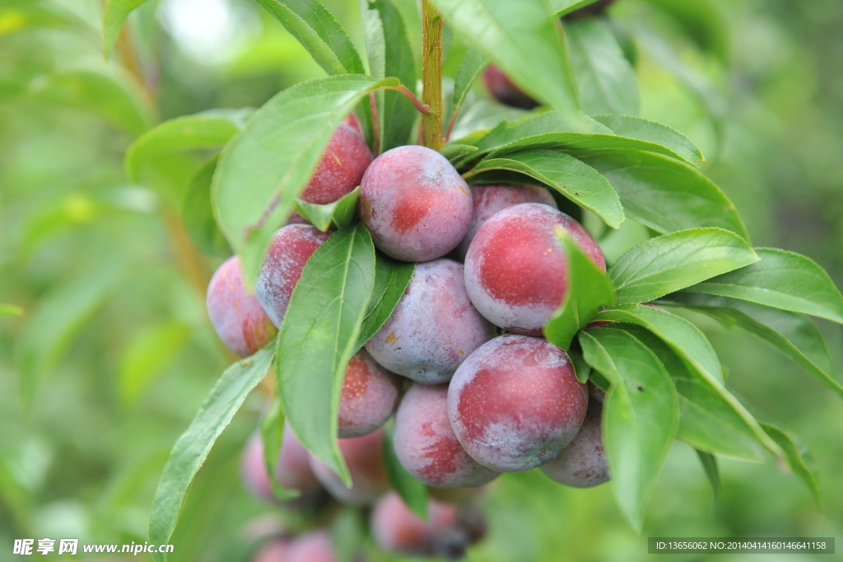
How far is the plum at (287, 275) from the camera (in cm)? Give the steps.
Edge pixels: (329, 231), (276, 327)
True size ≈ 3.4 cm
Size in the image = √((329 - 276)² + (327 - 231)²) = 110 px
Focal length ≈ 1360 px
Distance = focal length · true size / size in the image = 1360 · 3.4 / 110 = 42.0 cm
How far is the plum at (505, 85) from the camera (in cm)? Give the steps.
Edge pixels: (485, 68), (533, 109)
True size ≈ 2.5 cm
Size in the image = √((533 - 485)² + (109 - 68)²) = 63 px
Distance = focal length · true size / size in the image = 1360 · 2.5 / 63 = 54.0 cm
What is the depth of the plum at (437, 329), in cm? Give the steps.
Edge pixels: (462, 264), (393, 372)
True size ≈ 4.0 cm
Size in the image = √((462 - 393)² + (372 - 264)²) = 128 px
Distance = focal length · true size / size in the image = 1360 · 4.0 / 128 = 42.5 cm
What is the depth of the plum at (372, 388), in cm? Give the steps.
Edge pixels: (363, 349), (353, 437)
True size ≈ 2.9 cm
Size in the image = √((363 - 353)² + (437 - 349)²) = 89 px
Distance = focal length · true size / size in the image = 1360 · 2.9 / 89 = 44.3 cm
